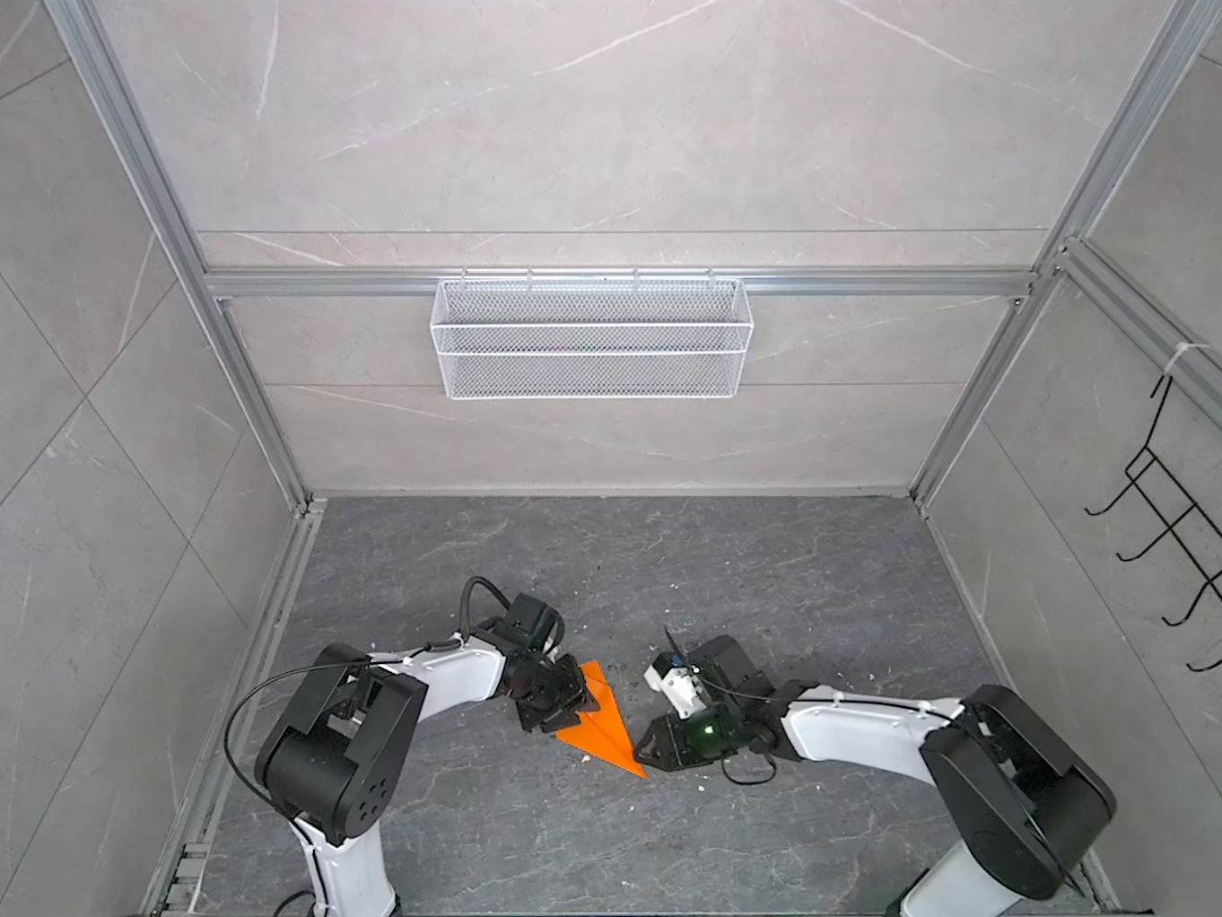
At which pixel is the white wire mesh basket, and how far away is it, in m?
(516, 348), 0.959 m
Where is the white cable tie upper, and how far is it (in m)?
(1182, 346), 0.715 m
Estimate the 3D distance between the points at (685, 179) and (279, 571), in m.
0.92
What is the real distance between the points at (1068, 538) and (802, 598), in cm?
37.5
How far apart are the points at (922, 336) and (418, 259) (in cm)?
77.8
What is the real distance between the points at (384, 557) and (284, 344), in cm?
37.6
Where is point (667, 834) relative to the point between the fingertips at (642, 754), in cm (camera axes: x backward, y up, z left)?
4.6, -9.0, -2.8
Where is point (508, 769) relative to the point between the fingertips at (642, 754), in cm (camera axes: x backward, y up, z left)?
-0.7, -2.3, 18.4
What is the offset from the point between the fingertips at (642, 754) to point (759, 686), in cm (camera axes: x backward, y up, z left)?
14.6, 12.2, -12.0
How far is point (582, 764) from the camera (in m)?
0.90
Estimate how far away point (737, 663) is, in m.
0.74
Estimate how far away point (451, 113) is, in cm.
78.6
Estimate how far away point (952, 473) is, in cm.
121.1
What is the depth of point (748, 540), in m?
1.17
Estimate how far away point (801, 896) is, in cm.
79.8
